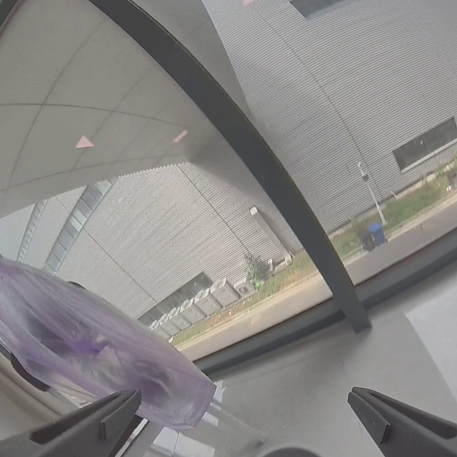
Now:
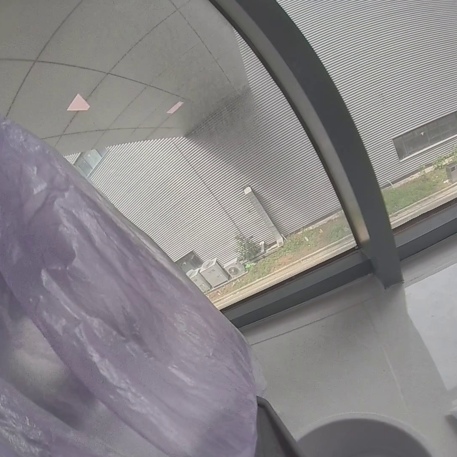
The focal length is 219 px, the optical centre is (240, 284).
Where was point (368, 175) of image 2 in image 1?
[328, 252]
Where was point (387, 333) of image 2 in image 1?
[354, 374]
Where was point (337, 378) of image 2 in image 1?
[312, 410]
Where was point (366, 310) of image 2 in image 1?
[339, 353]
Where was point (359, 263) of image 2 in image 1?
[335, 311]
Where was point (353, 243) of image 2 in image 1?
[329, 292]
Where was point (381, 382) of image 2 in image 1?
[345, 415]
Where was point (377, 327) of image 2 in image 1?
[346, 369]
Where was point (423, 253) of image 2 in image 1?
[393, 298]
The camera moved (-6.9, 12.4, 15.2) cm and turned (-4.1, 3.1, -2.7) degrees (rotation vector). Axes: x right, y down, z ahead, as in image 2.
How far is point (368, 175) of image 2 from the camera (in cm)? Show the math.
Match in image 1: (328, 252)
Lens distortion: too large to triangulate
Estimated depth ≈ 40.7 cm
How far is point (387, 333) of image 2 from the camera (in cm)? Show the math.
Match in image 1: (354, 374)
Lens distortion: too large to triangulate
Estimated depth ≈ 49.0 cm
